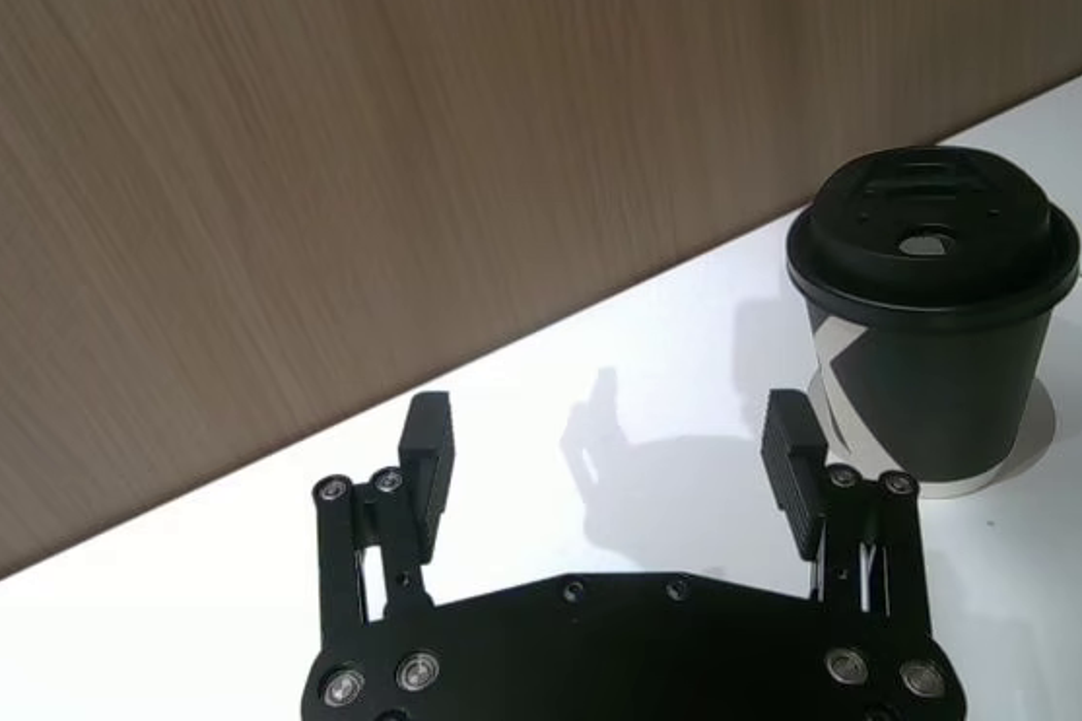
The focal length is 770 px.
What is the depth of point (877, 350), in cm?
23.8
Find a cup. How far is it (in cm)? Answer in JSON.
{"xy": [931, 352], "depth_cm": 23.0}
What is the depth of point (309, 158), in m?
0.343
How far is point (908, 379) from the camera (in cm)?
24.2
